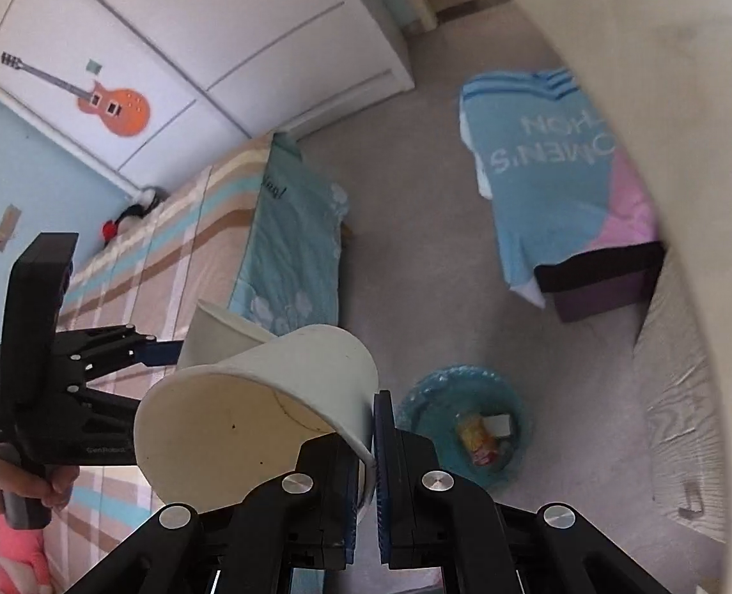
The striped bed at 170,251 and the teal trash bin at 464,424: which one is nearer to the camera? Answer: the teal trash bin
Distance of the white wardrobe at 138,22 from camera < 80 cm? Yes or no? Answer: no
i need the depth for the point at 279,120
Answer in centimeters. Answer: 175.4 cm
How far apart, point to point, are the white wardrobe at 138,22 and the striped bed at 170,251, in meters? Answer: 1.168 m
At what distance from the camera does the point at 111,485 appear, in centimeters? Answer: 78.7 cm
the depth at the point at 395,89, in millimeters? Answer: 1574 mm
